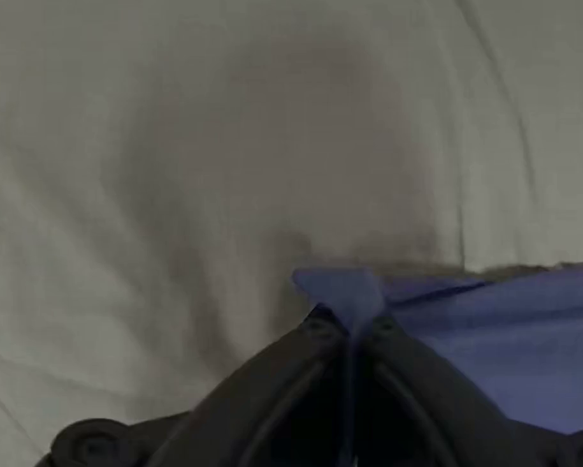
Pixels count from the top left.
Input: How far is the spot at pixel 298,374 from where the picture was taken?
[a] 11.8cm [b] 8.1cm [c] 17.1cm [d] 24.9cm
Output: [b] 8.1cm
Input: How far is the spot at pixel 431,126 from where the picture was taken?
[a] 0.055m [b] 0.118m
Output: [b] 0.118m
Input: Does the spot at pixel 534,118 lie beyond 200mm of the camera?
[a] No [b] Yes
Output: [a] No
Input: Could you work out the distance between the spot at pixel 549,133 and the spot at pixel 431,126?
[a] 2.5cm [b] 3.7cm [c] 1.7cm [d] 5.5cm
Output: [d] 5.5cm
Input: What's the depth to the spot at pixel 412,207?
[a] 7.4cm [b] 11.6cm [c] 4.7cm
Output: [b] 11.6cm
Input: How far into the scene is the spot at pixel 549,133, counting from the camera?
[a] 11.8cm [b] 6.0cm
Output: [a] 11.8cm
